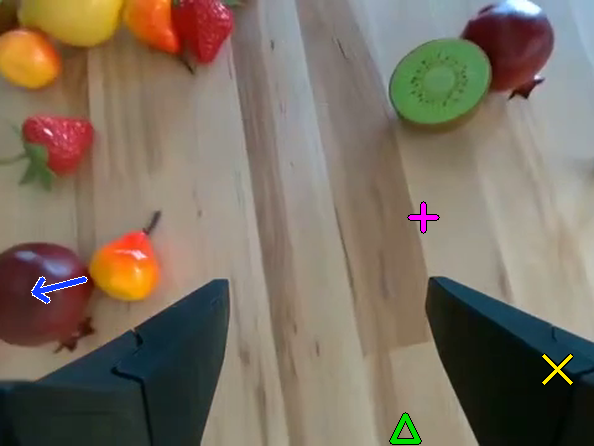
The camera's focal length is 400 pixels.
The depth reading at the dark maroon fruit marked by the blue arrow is 170 millimeters.
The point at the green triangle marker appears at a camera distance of 200 millimeters.
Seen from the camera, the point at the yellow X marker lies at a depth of 61 millimeters.
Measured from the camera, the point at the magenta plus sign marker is 225 millimeters away.
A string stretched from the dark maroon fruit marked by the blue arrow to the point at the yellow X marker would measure 187 millimeters.
